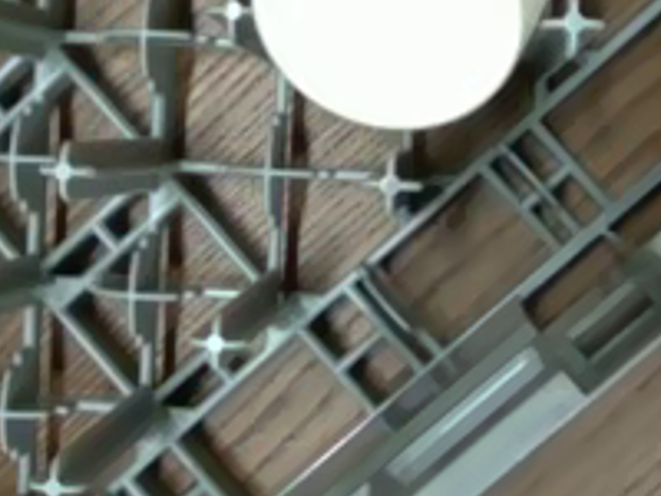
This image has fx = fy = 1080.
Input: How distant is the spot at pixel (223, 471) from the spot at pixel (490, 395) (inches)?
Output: 4.4 inches
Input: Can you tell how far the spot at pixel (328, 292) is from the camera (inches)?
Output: 12.5 inches
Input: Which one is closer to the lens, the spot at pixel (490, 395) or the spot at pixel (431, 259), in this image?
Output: The spot at pixel (490, 395)
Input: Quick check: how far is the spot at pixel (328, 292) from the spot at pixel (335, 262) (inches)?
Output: 0.6 inches
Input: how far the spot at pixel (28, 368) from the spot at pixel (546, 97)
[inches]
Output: 6.9 inches
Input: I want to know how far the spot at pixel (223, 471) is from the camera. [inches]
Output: 13.3 inches
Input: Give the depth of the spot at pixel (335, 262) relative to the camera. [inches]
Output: 12.9 inches
